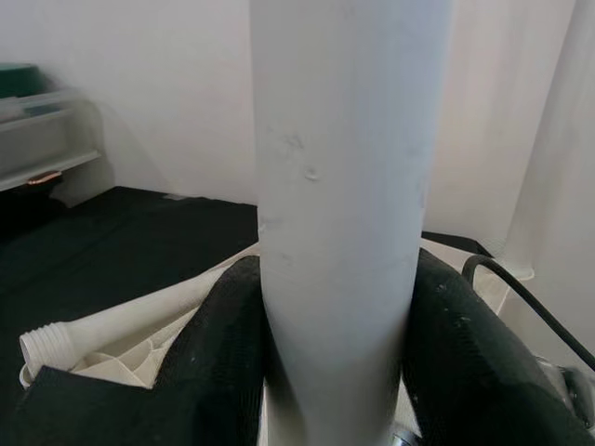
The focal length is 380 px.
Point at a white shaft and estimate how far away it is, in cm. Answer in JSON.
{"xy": [348, 70], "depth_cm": 5.6}
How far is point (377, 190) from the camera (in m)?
0.061
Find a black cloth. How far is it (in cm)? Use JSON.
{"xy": [218, 373], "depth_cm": 5.9}
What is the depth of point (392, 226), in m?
0.064
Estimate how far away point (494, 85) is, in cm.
55.9
